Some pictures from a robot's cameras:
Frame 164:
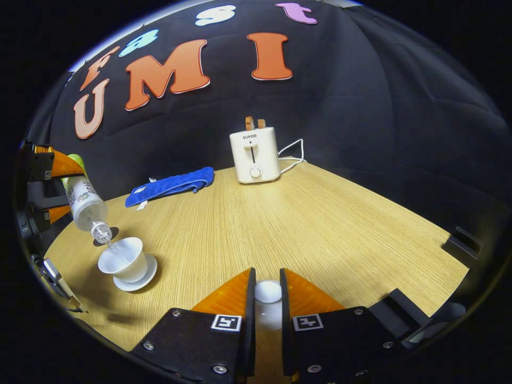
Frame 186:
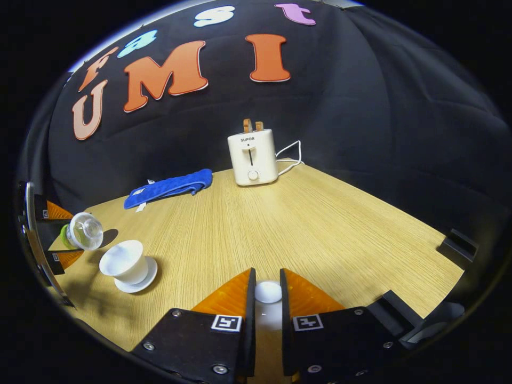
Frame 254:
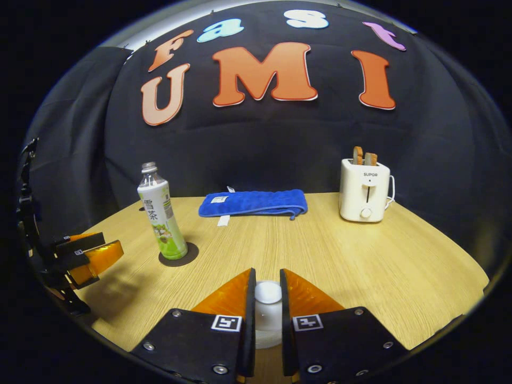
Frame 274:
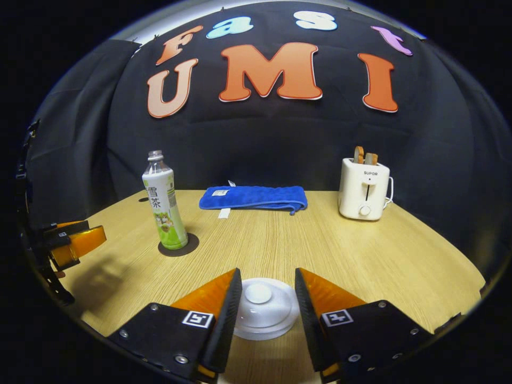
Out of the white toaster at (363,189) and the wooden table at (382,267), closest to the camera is the wooden table.
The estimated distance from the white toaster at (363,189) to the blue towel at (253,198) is 34.3 centimeters.
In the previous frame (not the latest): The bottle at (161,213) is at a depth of 27.5 centimeters.
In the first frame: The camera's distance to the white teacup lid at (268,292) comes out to 11.0 centimeters.
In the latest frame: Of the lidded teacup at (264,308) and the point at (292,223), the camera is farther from the point at (292,223).
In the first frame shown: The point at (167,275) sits 19.2 centimeters from the camera.
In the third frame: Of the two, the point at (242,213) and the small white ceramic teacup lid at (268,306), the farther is the point at (242,213).
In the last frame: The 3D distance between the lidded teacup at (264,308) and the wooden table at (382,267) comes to 25.5 centimeters.
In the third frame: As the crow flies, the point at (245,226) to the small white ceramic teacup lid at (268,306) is 36.9 centimeters.
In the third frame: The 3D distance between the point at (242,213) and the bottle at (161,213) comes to 29.6 centimeters.
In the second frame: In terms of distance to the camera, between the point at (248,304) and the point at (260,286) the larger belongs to the point at (260,286).
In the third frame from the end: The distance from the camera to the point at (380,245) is 18.6 centimeters.
